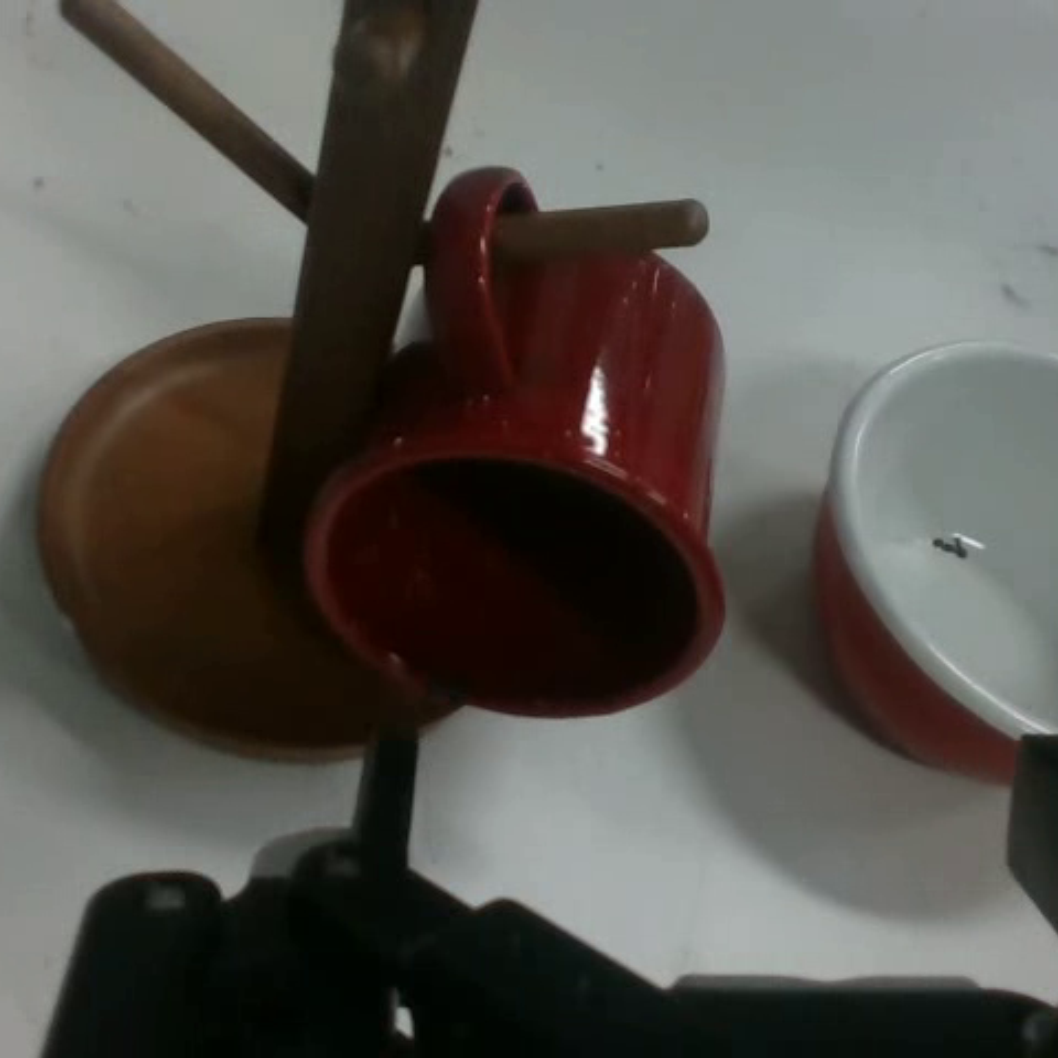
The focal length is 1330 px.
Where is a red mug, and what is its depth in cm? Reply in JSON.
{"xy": [541, 505], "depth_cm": 37.6}
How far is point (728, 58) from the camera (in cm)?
59.4
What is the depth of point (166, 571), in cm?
37.8
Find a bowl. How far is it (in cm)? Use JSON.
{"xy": [1015, 552], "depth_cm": 45.7}
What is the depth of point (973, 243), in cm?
56.4
